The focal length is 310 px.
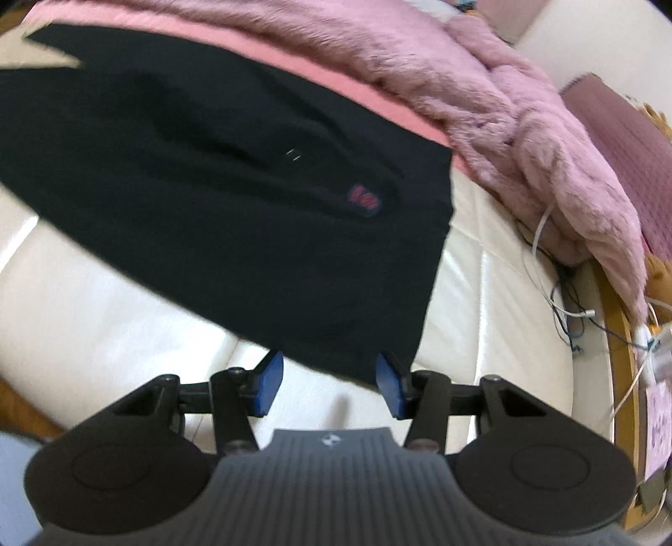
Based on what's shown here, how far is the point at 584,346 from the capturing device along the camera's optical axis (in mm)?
371

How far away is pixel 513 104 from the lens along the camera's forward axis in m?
0.405

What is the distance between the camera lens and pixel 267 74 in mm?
304

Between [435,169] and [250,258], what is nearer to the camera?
[250,258]

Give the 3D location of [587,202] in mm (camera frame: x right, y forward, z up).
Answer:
(366, 328, 113)

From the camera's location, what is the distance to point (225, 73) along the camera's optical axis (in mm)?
278

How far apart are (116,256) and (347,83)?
41.5cm

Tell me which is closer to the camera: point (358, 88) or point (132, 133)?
point (132, 133)

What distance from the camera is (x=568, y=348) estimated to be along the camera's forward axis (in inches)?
14.87

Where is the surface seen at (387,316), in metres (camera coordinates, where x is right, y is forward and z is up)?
(0.043, 0.239, -0.027)

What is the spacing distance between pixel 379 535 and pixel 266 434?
161 millimetres

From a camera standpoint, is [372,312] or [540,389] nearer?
[372,312]

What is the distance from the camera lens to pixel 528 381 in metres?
0.301

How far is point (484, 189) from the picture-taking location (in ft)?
1.490

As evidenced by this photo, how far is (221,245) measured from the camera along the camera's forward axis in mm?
211

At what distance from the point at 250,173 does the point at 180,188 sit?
0.059m

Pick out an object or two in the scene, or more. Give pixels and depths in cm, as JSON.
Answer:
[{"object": "pants", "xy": [218, 201], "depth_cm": 22.3}, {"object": "small red logo", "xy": [365, 197], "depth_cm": 28.0}, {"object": "fluffy pink blanket", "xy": [525, 126], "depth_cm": 36.3}]

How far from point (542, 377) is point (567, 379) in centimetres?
8.7
